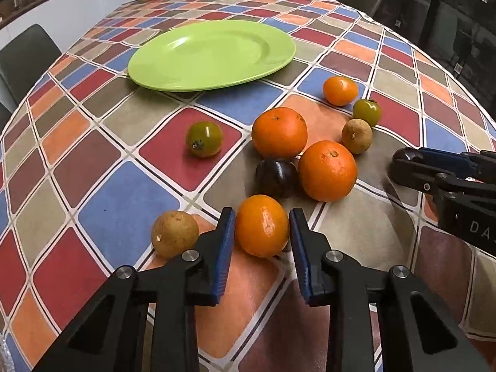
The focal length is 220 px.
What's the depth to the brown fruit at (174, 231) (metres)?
approx. 0.106 metres
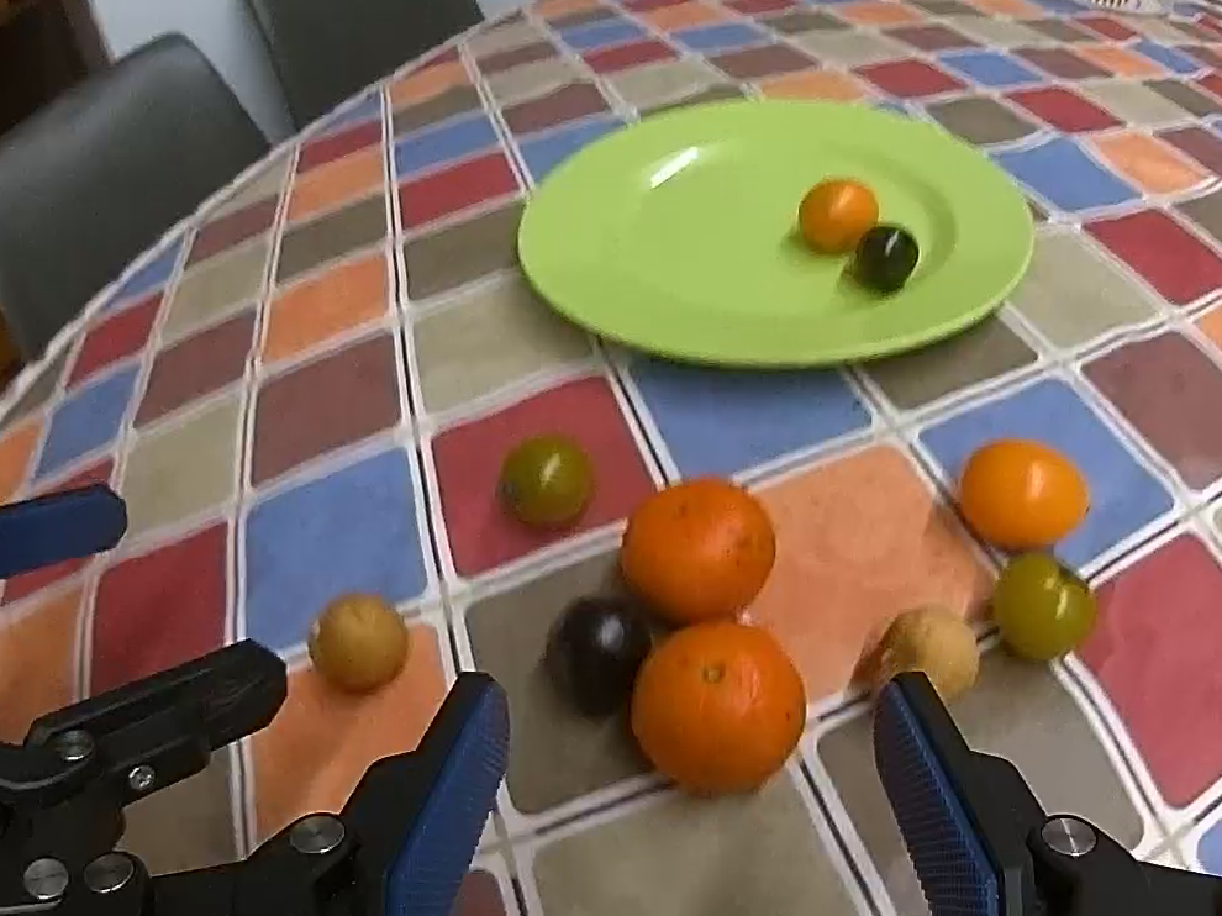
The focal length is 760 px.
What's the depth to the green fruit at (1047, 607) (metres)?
approx. 0.173 metres
